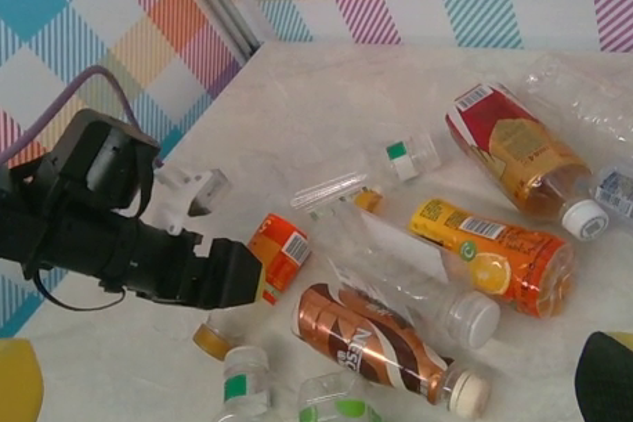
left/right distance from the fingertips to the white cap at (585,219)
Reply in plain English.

Approximately 21.9 centimeters to the right.

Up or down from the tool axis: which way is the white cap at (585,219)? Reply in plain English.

The gripper should go down.

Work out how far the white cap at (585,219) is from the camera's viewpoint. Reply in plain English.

Estimated at 42.0 centimeters.

